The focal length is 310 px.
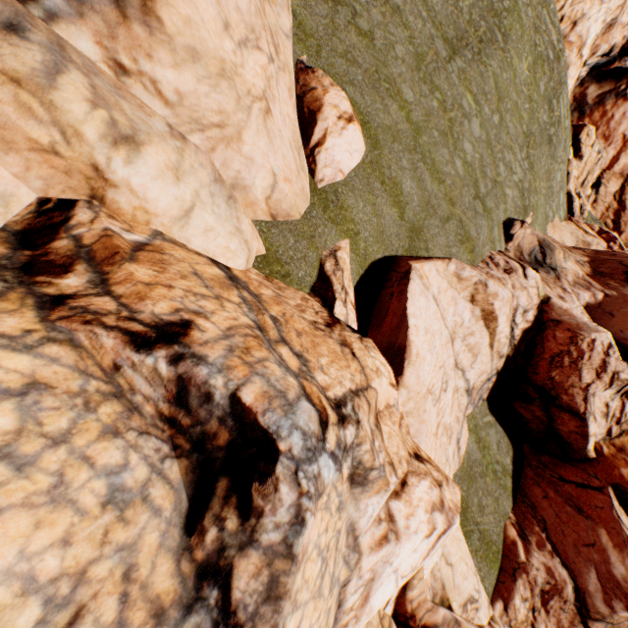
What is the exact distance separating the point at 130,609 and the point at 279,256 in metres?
6.32

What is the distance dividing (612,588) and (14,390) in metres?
17.5

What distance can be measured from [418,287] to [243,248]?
209 inches

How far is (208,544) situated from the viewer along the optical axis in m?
2.72

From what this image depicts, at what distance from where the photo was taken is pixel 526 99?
66.4 ft

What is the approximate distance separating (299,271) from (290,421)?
16.0 feet

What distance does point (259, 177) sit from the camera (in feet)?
23.7

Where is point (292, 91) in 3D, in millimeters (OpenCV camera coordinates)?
(-621, -6547, 9250)

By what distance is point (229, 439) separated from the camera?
3137 millimetres

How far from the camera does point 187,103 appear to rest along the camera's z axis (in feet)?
20.1

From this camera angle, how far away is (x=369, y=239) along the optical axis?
9586 millimetres

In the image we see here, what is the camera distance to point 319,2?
11.2 metres

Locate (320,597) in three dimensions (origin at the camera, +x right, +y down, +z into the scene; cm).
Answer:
(6, 281, 311)

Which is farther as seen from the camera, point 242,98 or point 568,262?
point 568,262

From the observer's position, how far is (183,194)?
189 inches

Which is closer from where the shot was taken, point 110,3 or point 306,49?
point 110,3

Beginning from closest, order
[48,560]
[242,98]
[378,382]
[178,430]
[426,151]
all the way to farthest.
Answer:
[48,560], [178,430], [378,382], [242,98], [426,151]

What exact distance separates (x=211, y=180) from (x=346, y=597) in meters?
6.66

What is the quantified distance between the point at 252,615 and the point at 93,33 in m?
8.10

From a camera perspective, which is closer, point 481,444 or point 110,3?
point 110,3

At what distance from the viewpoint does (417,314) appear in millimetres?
8648

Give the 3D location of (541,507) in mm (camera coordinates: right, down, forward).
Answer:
(9071, 7739, 12539)

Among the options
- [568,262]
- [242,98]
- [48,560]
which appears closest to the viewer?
[48,560]
